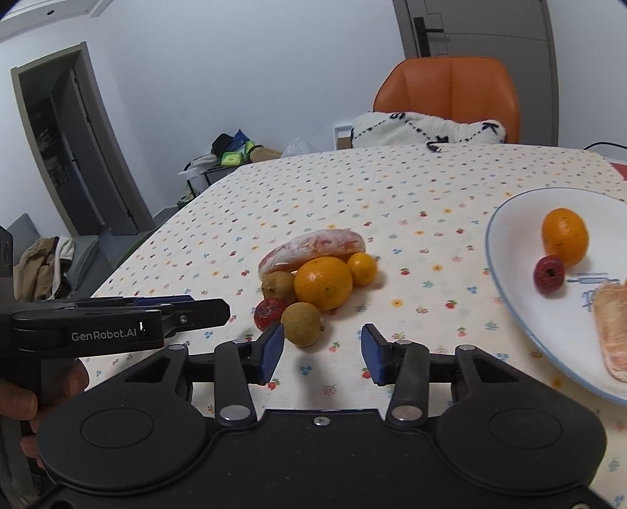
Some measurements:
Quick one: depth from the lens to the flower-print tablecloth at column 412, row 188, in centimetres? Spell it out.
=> thirty-three centimetres
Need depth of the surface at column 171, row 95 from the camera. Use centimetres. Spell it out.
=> one hundred seventy-seven centimetres
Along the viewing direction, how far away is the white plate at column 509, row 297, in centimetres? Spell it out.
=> thirteen centimetres
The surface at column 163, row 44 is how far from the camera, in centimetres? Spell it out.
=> one hundred forty-nine centimetres
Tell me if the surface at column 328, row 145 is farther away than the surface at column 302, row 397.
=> yes
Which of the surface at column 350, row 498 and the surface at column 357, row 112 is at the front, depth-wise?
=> the surface at column 350, row 498
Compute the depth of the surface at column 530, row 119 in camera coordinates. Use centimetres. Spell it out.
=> one hundred twenty-one centimetres
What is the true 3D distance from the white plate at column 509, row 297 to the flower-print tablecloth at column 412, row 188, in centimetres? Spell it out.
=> twenty-two centimetres
